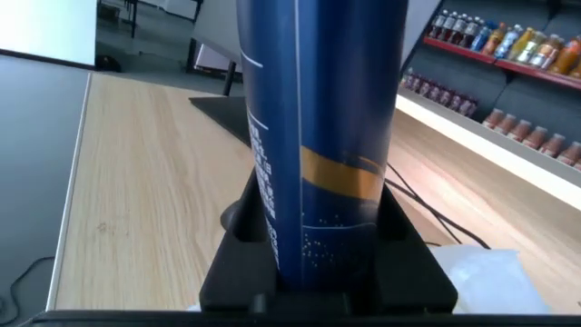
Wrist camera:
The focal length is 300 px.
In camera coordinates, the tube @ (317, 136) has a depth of 2.1 in.
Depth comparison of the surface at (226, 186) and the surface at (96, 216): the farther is the surface at (226, 186).
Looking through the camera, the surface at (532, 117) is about 58.6 in away.
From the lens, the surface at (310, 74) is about 1.9 in away.
